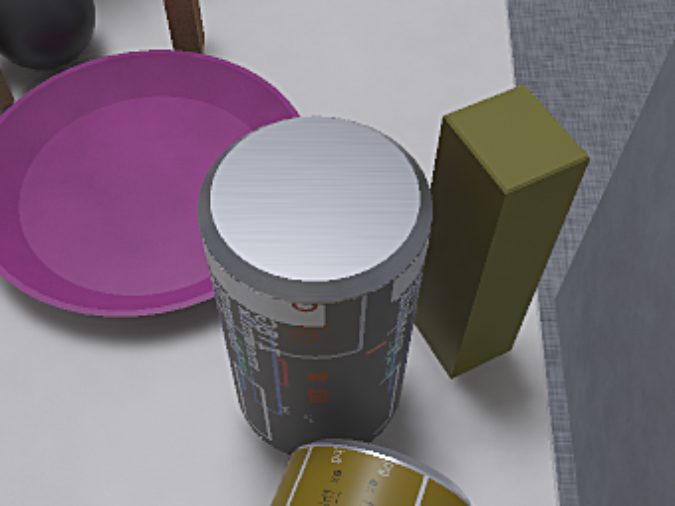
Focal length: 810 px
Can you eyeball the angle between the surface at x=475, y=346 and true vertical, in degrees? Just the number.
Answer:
0
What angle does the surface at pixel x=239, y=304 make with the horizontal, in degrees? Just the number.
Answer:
90
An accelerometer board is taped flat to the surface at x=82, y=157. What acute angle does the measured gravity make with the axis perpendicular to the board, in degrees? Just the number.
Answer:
0
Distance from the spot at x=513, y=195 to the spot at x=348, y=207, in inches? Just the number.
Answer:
1.9
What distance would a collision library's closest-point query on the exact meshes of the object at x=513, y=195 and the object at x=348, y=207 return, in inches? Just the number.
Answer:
0.6
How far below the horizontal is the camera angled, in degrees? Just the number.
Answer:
55
